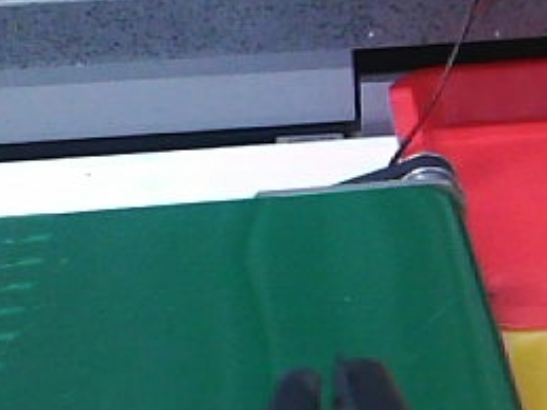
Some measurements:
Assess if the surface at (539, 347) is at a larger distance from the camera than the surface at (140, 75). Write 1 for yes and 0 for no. 0
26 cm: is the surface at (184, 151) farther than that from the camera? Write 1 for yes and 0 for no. 1
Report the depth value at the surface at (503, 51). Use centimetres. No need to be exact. 58 cm
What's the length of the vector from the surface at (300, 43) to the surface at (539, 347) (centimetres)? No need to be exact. 25 cm
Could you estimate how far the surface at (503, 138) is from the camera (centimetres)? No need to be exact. 58 cm
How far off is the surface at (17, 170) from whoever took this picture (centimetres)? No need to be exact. 61 cm
